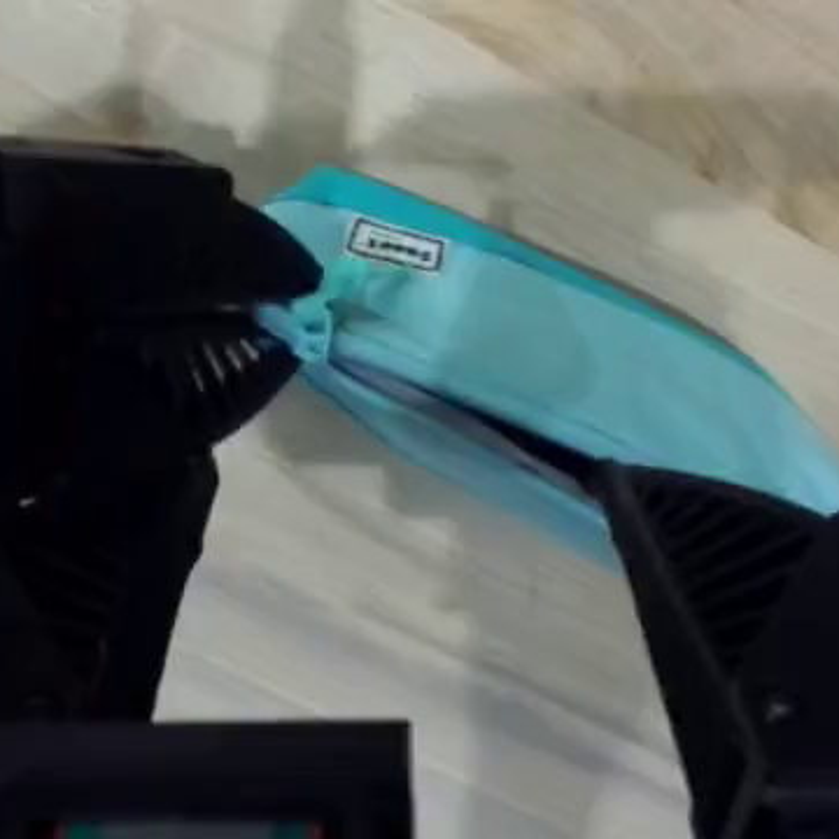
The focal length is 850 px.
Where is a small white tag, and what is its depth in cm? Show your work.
Location: (385, 243)
Endpoints: (350, 233), (442, 258)
Size in pixels = sqrt((442 - 350)^2 + (258 - 233)^2) = 95 px
Physical size ≈ 3.2 cm
Distance from the camera = focal length * physical size / size in pixels = 850 * 3.2 / 95 = 28.6 cm
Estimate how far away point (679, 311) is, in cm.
33.7
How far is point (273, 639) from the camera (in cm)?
38.3
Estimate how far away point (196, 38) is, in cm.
31.3
